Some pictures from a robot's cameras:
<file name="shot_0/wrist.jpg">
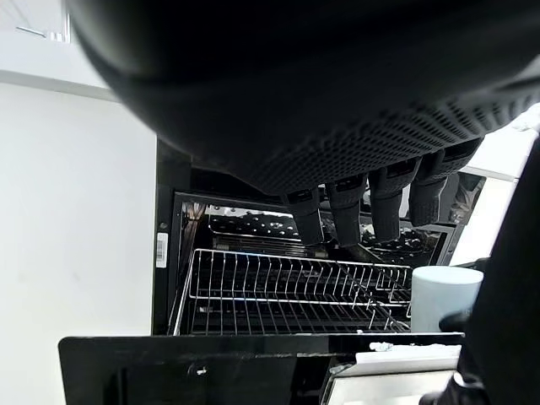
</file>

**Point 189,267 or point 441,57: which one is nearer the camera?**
Point 441,57.

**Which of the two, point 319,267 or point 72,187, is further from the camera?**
Point 319,267.

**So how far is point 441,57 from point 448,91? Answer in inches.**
0.5 inches.

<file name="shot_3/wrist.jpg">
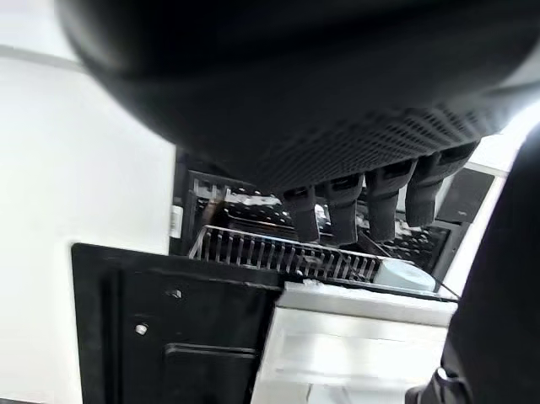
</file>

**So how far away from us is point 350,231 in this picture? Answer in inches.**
6.2 inches.

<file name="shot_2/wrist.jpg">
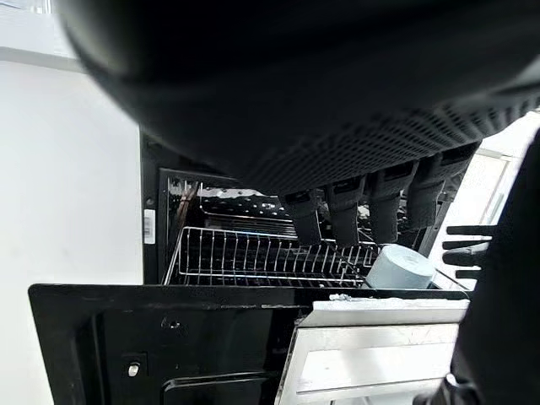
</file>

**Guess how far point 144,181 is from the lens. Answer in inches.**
17.3 inches.

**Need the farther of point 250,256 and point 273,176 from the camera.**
Point 250,256.

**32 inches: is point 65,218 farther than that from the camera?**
No.

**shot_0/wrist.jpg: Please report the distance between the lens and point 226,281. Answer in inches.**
23.5 inches.

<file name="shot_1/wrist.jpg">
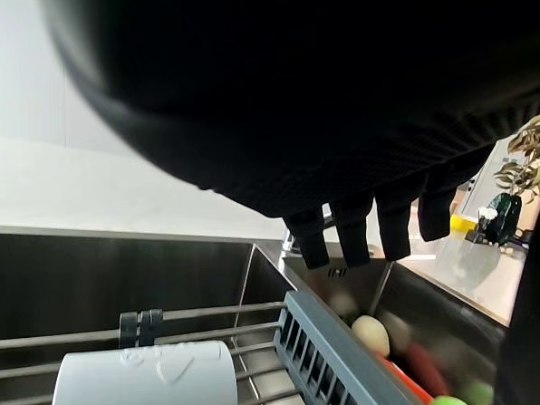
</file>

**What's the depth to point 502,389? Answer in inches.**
2.2 inches.

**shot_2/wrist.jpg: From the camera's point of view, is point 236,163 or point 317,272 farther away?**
Point 317,272.

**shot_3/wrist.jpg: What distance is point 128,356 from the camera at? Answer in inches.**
10.1 inches.

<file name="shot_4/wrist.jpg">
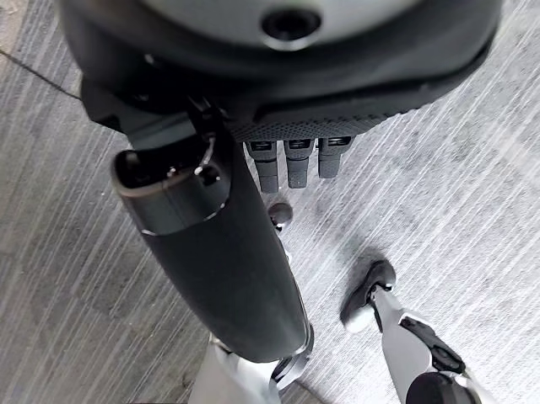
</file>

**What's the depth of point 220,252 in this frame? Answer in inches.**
2.8 inches.

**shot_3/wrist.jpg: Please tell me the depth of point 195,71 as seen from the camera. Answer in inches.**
1.8 inches.

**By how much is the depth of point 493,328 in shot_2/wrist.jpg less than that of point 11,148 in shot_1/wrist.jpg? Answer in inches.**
11.5 inches.

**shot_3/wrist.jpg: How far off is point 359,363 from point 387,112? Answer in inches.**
11.6 inches.

